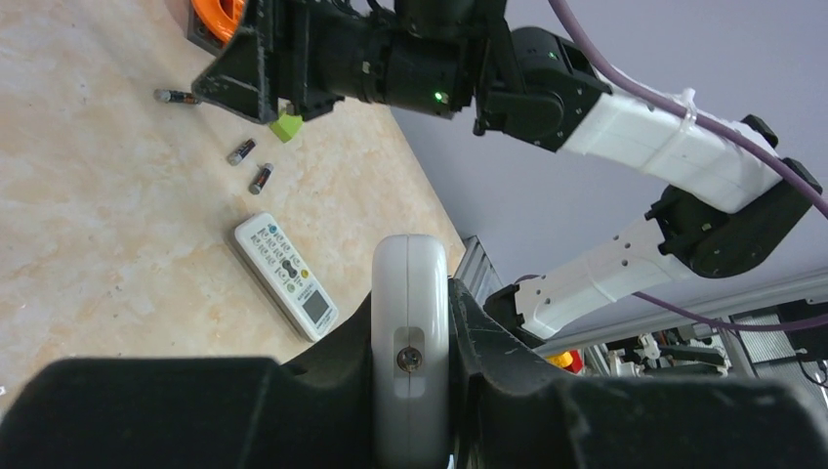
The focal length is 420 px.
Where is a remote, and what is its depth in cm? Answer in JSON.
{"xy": [274, 259], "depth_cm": 39.0}
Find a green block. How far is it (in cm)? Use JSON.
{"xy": [283, 131], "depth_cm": 48.3}
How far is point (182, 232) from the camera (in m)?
0.35
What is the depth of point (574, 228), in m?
0.82
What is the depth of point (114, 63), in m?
0.35
